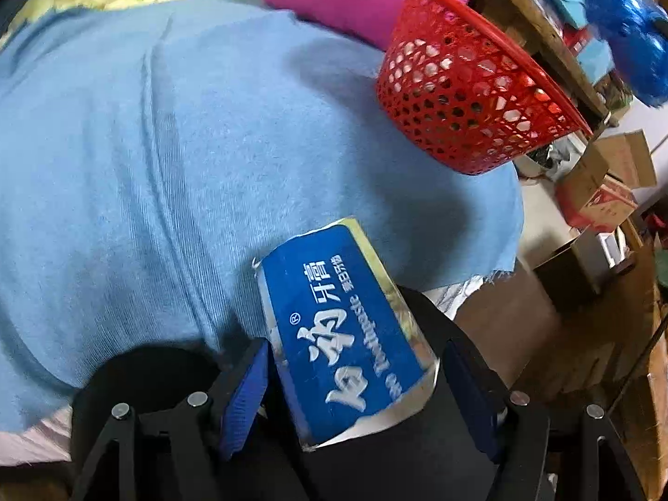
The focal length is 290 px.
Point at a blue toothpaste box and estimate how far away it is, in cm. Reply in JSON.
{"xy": [357, 366], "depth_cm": 9.9}
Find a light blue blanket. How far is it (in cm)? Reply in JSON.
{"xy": [159, 145], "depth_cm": 13.4}
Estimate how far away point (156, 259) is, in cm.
11.5
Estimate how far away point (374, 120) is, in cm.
21.8
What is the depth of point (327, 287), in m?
0.120
